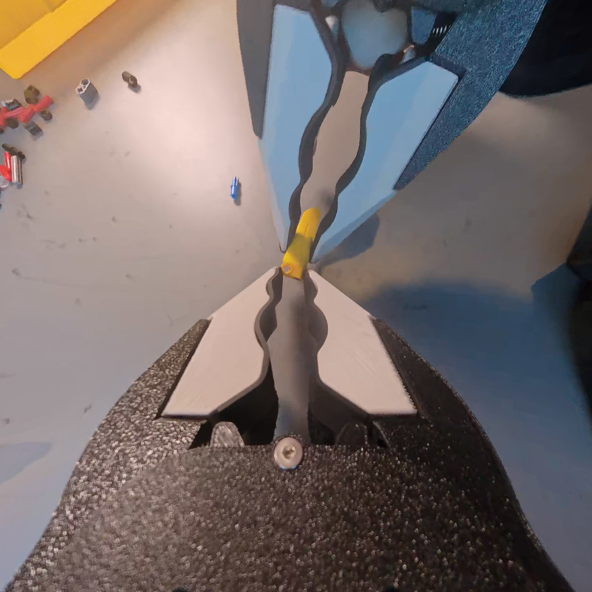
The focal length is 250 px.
Out of the spot at (326, 63) and the spot at (289, 408), which is closer in?
The spot at (326, 63).
How far does the spot at (535, 419) lie from the point of view of this shot, in cm? No need to be exact. Spell it out.
Fourteen centimetres.
How far does the camera sit from the spot at (222, 265), in cm? No need to be exact. Spell it out.
Seventeen centimetres.
Which one is more distant from the lens: the spot at (468, 273) or the spot at (290, 199)?
The spot at (468, 273).
How far does the spot at (12, 537) lie from the point of view of this shot, in cm? No need to be exact. Spell it out.
Fourteen centimetres.
What's the spatial distance between the spot at (289, 408) and the spot at (535, 419), in cm? No need to be exact. Spell it out.
Fourteen centimetres.
How far are the spot at (222, 265) and the spot at (326, 63) from each other, in cm? No need to be exact. Spell it out.
Twelve centimetres.
